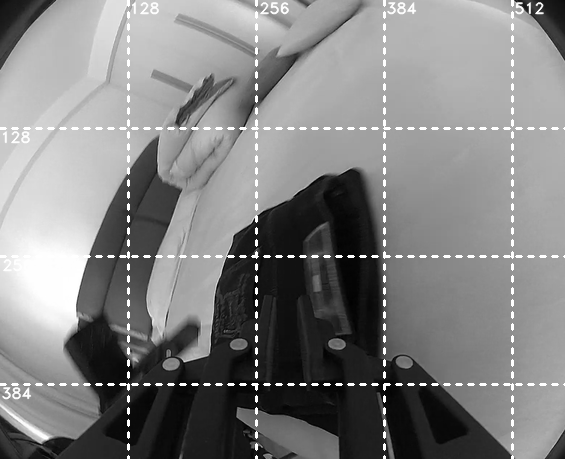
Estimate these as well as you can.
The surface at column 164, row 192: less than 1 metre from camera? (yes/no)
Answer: No.
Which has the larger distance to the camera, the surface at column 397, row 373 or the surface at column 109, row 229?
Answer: The surface at column 109, row 229.
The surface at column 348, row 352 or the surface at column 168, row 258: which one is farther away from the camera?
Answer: The surface at column 168, row 258.
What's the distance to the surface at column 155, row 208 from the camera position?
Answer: 1.8 metres.
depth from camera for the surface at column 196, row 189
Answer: 1.4 metres.
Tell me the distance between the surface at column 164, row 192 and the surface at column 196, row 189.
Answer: 0.7 metres.
